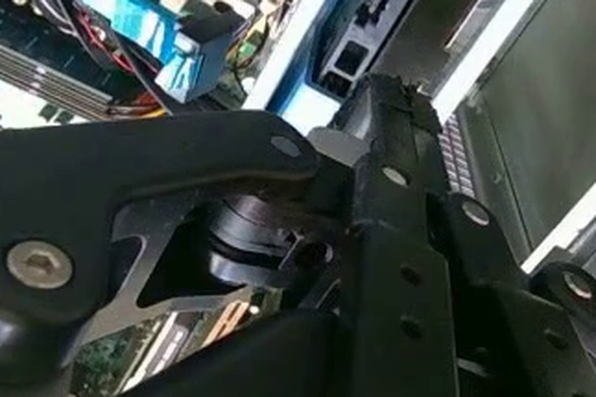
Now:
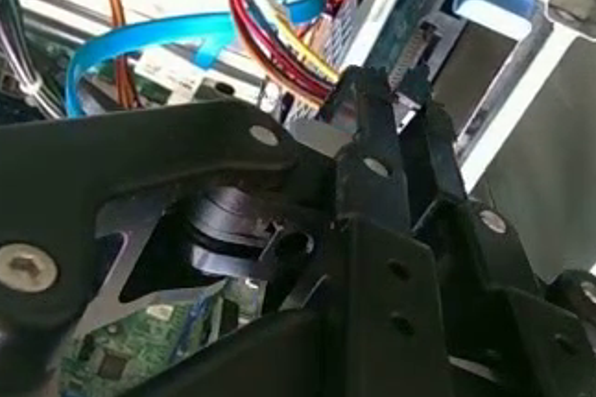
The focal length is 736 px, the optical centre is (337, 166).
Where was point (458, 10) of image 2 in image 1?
out of view
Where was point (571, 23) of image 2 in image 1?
out of view
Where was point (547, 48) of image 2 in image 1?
out of view
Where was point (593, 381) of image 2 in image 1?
on the gripper
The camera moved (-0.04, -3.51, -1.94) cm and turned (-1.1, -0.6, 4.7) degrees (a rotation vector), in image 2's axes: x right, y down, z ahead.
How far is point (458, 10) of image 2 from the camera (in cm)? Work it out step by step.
Same point in image 1: out of view, so can't triangulate
Depth by eye ≈ 15.4 cm
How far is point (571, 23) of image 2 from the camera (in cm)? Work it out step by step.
Same point in image 1: out of view, so can't triangulate
Depth by eye ≈ 16.5 cm
